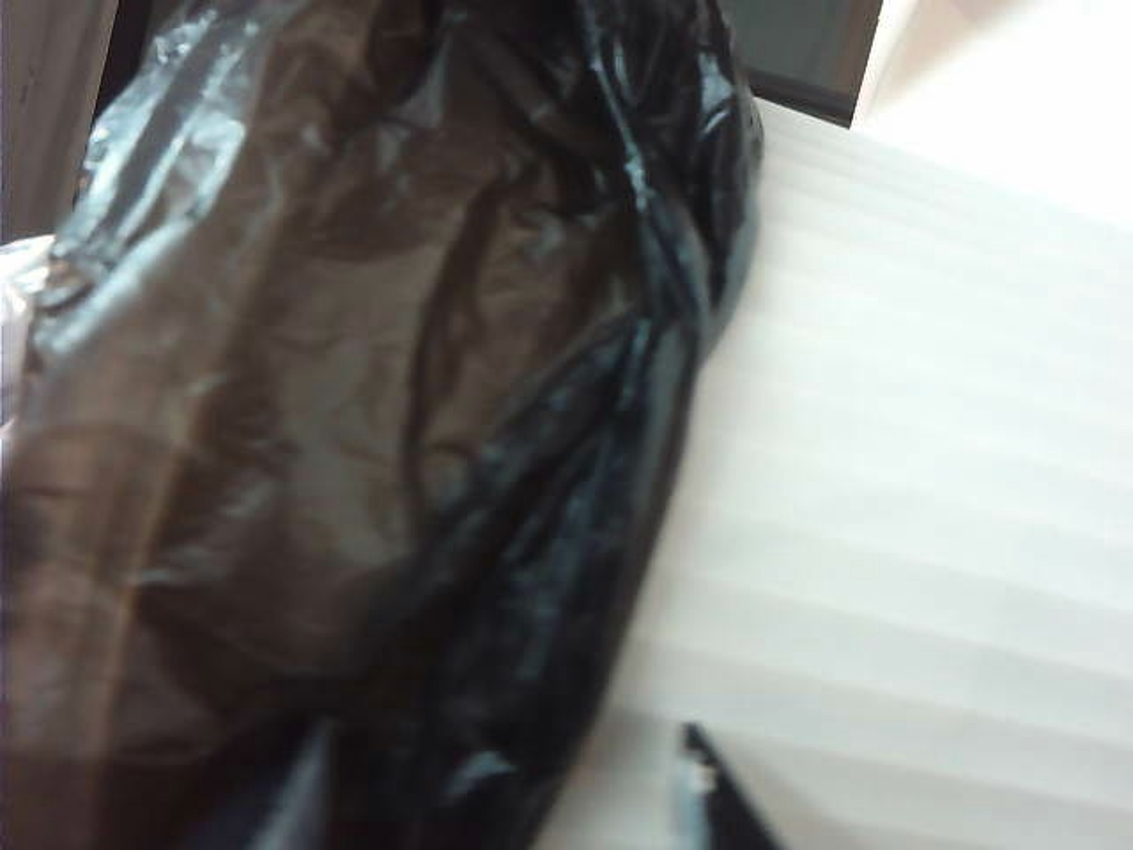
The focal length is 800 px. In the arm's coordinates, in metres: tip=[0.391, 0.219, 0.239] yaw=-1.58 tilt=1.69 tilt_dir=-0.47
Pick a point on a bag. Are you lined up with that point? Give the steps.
Bag: at (356, 445)
Going straight down, the gripper lands at: (603, 764)
Offset right in the image: about 0.032 m, ignoring height (the point only appears left of the landing spot because of the viewpoint)
Offset up in the image: about -0.014 m, ignoring height (the point only appears above the landing spot because of the viewpoint)
Image right, in the arm's axes = (cos(yaw), sin(yaw)) = (cos(-1.58), sin(-1.58)) = (-0.009, -1.000)
Image up, in the arm's axes = (-sin(yaw), cos(yaw)) = (1.000, -0.009)
Move = offset right * image right + offset up * image up = 0.032 * (-0.009, -1.000) + (-0.014) * (1.000, -0.009) = (-0.014, -0.032) m
New position = tip + move = (0.391, 0.219) + (-0.014, -0.032) = (0.377, 0.187) m
Distance to move = sqrt((-0.014)^2 + (-0.032)^2) = 0.035 m
Lined up (within 0.02 m)? 0.035 >= 0.02, so no
